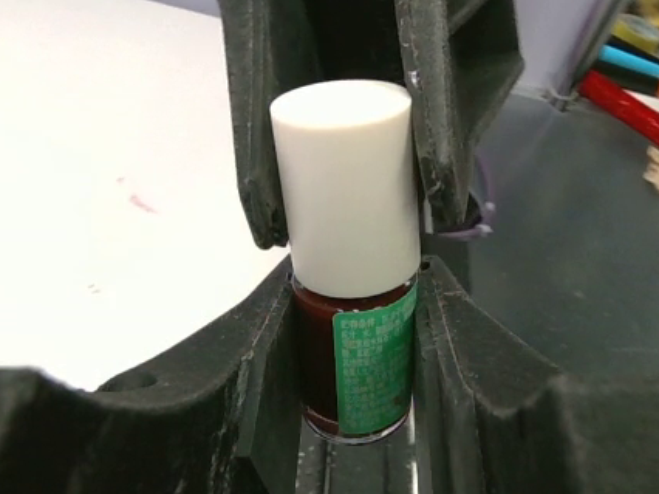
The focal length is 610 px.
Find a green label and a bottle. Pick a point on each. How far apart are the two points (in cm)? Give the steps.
Green label: at (373, 339), depth ≈ 10.8 cm
Bottle: at (345, 130), depth ≈ 9.4 cm
Difference in the image plane ≈ 3.6 cm
Depth difference = 10.8 - 9.4 = 1.4 cm
Distance = sqrt(difference in the image plane^2 + depth difference^2) = sqrt(3.6^2 + 1.4^2) = 3.9 cm
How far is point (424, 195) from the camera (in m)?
0.109
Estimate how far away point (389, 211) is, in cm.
10.0
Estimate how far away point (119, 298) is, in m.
0.474
